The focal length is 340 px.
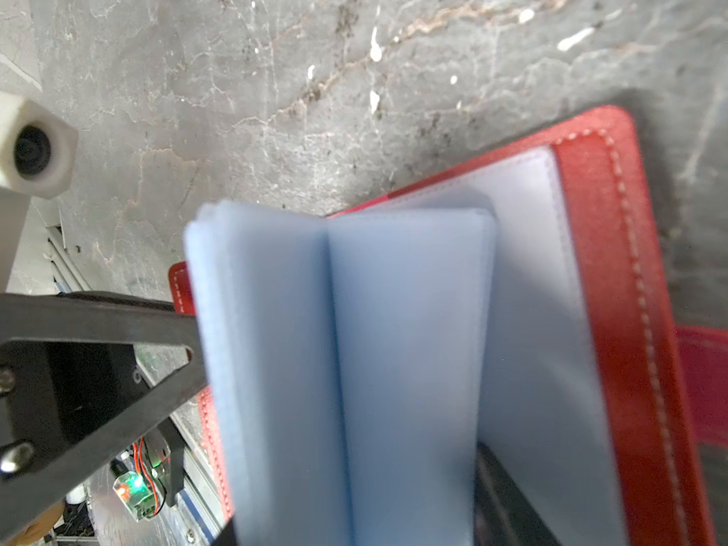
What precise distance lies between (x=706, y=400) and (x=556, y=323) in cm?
2.8

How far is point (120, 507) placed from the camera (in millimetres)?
480

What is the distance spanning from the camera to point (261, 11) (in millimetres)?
128

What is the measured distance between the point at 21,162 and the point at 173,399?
0.10 meters

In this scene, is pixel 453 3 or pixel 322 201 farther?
pixel 322 201

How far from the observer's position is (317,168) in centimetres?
12.3

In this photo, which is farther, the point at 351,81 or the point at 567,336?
the point at 351,81

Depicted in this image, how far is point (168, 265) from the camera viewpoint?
0.23 metres

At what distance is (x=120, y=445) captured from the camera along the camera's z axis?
125mm

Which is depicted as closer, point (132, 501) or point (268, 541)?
point (268, 541)

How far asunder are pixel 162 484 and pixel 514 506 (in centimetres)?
31.2

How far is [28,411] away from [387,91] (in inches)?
5.59

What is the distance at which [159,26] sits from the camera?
0.18 meters

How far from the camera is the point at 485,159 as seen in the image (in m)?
0.08

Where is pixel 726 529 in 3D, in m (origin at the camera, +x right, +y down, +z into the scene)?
(0.071, 0.047, 0.063)

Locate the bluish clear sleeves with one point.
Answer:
[395, 328]

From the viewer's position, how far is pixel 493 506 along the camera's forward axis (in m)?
0.07

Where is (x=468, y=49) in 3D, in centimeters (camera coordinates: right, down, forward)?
(2.6, -5.1, 8.0)
